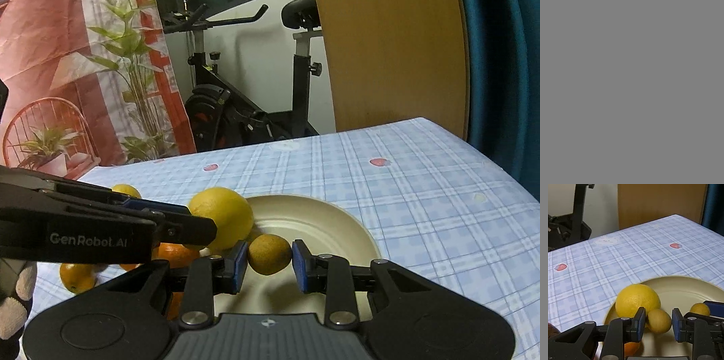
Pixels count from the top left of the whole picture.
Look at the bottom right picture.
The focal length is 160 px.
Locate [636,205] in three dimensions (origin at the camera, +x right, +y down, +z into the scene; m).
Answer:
(-0.004, -0.235, 0.545)

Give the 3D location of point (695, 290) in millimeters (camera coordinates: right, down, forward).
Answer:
(92, 30, 241)

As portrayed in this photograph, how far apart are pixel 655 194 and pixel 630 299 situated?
1.498 feet

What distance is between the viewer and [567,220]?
36.23 inches

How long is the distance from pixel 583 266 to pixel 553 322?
0.458 feet

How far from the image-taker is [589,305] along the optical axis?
9.74 inches

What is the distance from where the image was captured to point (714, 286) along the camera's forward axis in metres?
0.229

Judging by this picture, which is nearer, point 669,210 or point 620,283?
point 620,283

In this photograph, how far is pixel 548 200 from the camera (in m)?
1.058

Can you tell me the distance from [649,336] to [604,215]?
3.710ft

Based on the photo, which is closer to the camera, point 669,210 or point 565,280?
point 565,280

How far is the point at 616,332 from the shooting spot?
0.292 ft

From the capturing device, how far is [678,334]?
10.6cm

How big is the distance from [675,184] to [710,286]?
41.4cm

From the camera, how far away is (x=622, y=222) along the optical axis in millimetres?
589

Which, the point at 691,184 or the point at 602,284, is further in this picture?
the point at 691,184

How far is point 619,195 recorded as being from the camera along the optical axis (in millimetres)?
522

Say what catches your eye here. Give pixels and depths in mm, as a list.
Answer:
- plate (682,284): 247 mm
- lemon (637,301): 175 mm
